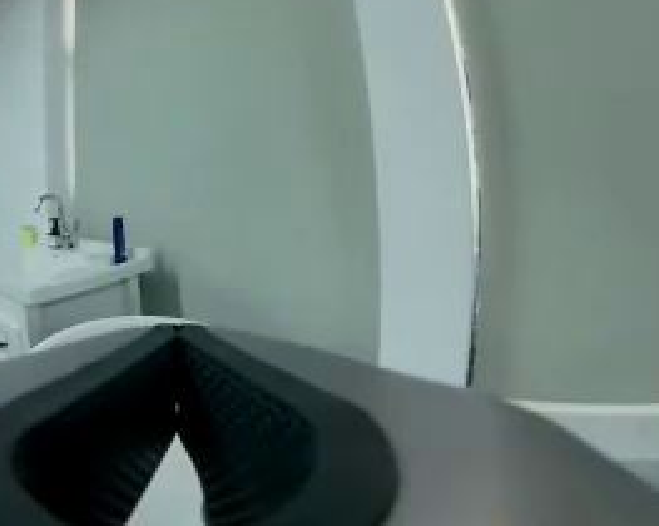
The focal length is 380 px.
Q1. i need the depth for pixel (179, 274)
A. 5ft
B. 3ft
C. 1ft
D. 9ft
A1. A.

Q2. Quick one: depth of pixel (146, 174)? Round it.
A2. 5ft

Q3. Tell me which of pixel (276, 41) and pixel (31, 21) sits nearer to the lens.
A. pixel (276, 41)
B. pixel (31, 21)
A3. A.

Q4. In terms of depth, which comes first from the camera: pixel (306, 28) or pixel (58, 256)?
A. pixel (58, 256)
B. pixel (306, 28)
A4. B.

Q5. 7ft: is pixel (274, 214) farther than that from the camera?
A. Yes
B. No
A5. B.

